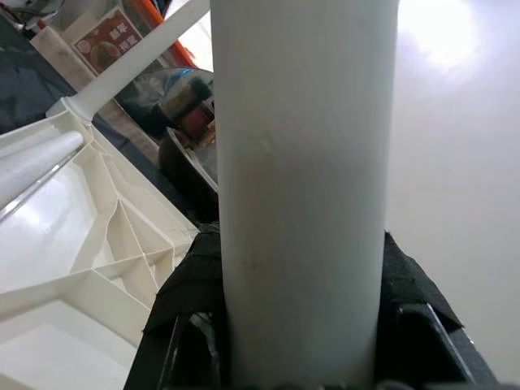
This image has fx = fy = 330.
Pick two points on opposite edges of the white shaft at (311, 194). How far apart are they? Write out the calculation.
True span ≈ 2.9 cm
Endpoints: (219, 194), (384, 194)
Span in the image = 384 - 219 = 165 px
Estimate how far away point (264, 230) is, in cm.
5.5
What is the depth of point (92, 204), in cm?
39.3
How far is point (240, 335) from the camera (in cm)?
6.0
